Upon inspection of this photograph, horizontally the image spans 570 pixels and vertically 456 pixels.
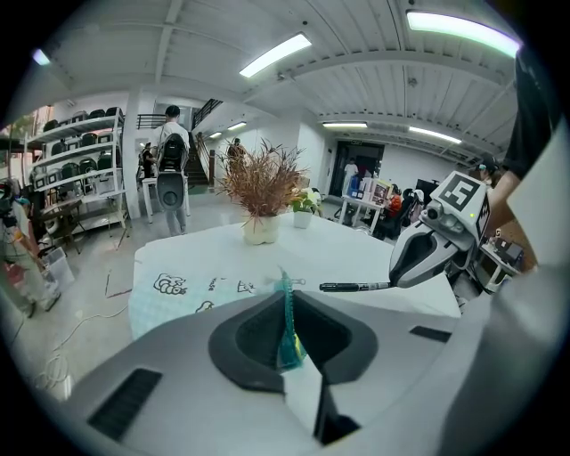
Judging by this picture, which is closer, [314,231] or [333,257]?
[333,257]

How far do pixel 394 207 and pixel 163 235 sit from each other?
12.412 ft

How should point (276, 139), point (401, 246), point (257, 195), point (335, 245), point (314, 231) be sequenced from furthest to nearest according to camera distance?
point (276, 139), point (314, 231), point (335, 245), point (257, 195), point (401, 246)

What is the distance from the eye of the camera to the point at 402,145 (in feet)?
10.660

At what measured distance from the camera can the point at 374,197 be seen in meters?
1.728

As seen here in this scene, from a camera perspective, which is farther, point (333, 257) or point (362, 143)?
point (362, 143)

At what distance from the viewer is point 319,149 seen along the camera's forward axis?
3.966m

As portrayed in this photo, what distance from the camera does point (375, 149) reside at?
3.979m

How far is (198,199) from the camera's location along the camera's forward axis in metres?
3.079

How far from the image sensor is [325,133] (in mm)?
3890

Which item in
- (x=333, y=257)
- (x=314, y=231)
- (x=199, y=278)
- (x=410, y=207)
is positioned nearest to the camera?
(x=199, y=278)

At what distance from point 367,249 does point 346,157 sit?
5.452 metres

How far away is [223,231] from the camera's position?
1.314 ft

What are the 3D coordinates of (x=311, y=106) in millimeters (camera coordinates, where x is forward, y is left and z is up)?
(2811, -636, 3181)

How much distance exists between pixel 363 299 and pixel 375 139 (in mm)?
5390

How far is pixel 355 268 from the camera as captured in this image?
310 mm

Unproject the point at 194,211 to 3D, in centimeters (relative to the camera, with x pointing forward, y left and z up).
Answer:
(256.9, 199.5, 33.8)

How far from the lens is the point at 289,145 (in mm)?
3324

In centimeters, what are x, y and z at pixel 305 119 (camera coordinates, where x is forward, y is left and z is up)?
(306.5, -48.6, 291.2)

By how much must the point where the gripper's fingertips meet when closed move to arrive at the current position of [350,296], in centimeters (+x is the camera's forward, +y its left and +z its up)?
(11.6, -11.2, -7.8)

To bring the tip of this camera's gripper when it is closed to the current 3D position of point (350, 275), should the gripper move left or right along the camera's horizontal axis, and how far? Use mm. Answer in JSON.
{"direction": "right", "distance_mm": 138}

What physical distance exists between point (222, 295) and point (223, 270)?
64 millimetres

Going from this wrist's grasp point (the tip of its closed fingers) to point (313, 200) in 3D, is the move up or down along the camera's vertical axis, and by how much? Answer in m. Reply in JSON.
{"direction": "up", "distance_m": 0.143}

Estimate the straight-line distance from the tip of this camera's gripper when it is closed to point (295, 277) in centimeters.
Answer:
16.0

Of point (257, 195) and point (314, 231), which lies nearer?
point (257, 195)

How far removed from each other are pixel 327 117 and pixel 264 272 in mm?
4508

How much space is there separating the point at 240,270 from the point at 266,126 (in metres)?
4.564
